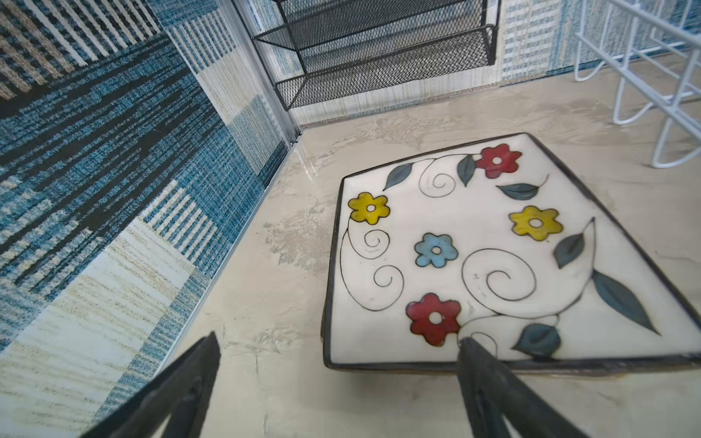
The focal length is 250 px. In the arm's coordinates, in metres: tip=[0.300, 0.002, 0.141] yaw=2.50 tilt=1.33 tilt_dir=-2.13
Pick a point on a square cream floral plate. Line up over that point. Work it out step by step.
Square cream floral plate: pixel (473, 258)
Going straight down, the gripper lands at: (389, 425)
Gap right in the image ~ 0.090 m
Gap up in the image ~ 0.088 m
Image right, in the arm's axes = (cos(yaw), sin(yaw)) = (cos(2.50), sin(2.50)) = (-0.801, 0.598)
Image up, in the arm's axes = (-sin(yaw), cos(yaw)) = (-0.598, -0.801)
Move = gap right * image right + gap up * image up = 0.090 * (-0.801, 0.598) + 0.088 * (-0.598, -0.801) = (-0.125, -0.017) m
Target = tip + move = (0.300, 0.002) + (-0.125, -0.017) = (0.175, -0.015) m
Length of the move = sqrt((-0.125)**2 + (-0.017)**2) = 0.126 m
Lined up to begin with (within 0.02 m)? 0.126 >= 0.02, so no
